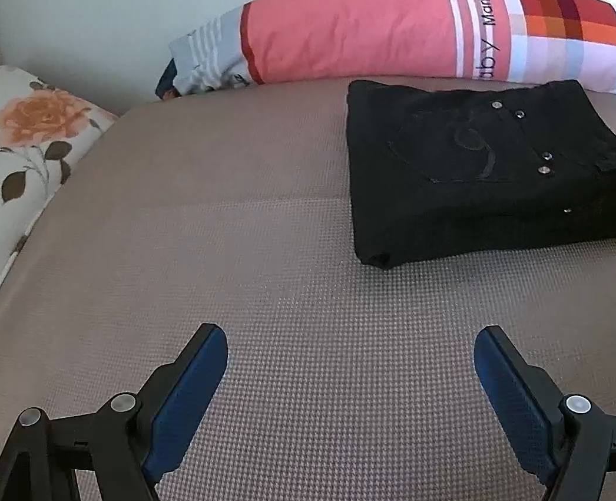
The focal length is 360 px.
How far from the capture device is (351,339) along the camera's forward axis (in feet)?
0.733

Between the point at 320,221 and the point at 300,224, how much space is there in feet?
0.054

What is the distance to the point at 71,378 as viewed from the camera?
9.11 inches

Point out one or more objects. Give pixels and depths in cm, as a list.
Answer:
- black pants [489,172]: 25.8 cm

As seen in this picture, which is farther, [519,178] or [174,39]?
[174,39]

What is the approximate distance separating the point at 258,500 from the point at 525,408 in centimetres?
16.0

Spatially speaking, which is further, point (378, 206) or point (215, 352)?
point (378, 206)

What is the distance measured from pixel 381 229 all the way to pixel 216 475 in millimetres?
190

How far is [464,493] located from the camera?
0.147 m

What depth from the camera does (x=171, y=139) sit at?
1.444 feet

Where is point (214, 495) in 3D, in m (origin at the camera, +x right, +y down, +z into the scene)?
(-0.058, 0.141, 0.170)

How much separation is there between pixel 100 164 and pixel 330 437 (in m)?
0.453

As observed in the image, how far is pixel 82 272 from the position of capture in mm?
307

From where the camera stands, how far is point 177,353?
0.775ft

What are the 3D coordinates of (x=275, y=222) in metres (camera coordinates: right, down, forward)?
(-0.027, -0.023, 0.304)

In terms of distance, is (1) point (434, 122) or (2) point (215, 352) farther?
(1) point (434, 122)

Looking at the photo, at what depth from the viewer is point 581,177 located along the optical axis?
0.714 ft

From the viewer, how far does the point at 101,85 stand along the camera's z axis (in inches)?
24.41
